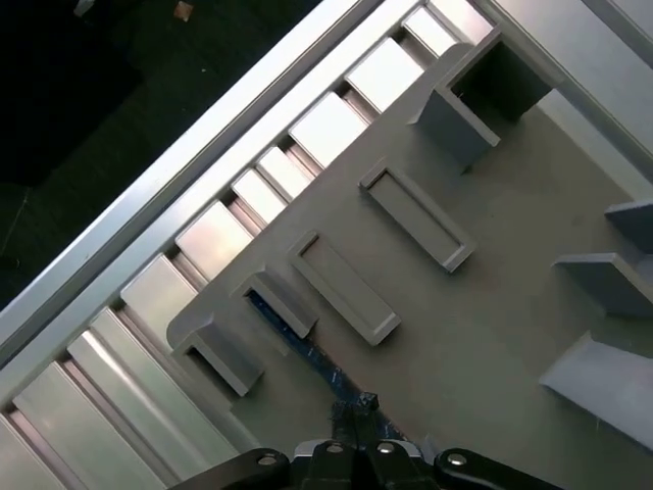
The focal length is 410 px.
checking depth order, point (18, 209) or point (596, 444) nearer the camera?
Point (596, 444)
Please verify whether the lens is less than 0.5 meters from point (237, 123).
Yes
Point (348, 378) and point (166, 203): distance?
Approx. 0.126 meters
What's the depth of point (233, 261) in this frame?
Approx. 0.197 meters
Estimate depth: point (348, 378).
Approx. 0.191 meters
